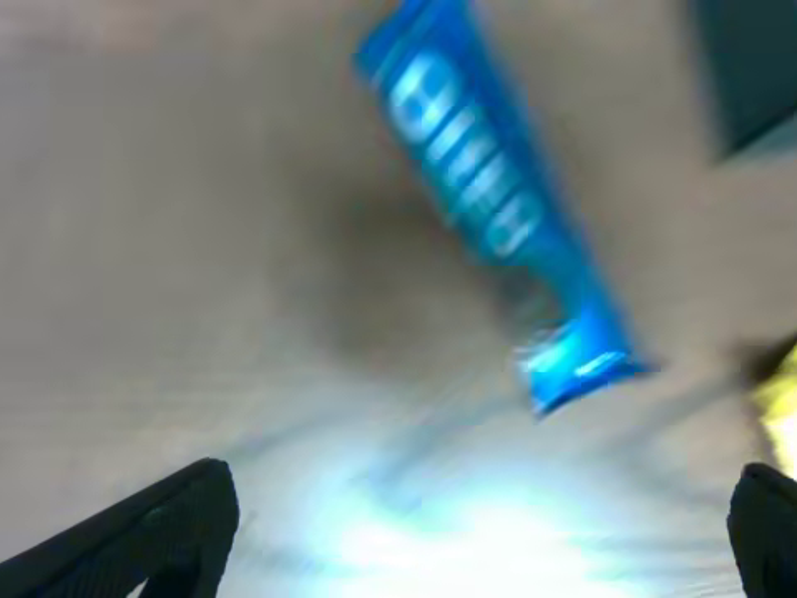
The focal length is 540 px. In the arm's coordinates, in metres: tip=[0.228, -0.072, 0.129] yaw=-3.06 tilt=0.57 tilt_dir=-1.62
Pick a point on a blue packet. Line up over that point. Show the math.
Blue packet: at (425, 63)
Where the gripper would land: (450, 411)
Error right in the image ≈ -0.014 m
Error up in the image ≈ 0.141 m
Image right, in the arm's axes = (cos(yaw), sin(yaw)) = (cos(-3.06), sin(-3.06)) = (-0.997, -0.082)
Image up, in the arm's axes = (-sin(yaw), cos(yaw)) = (0.082, -0.997)
Move = error right · image right + error up · image up = -0.014 · (-0.997, -0.082) + 0.141 · (0.082, -0.997) = (0.026, -0.139) m
Goal = tip + move = (0.228, -0.072) + (0.026, -0.139) = (0.254, -0.211) m
Distance to move = √(0.026² + (-0.139)²) = 0.141 m
Lined up before the move (within 0.02 m)? 0.141 ≥ 0.02, so no
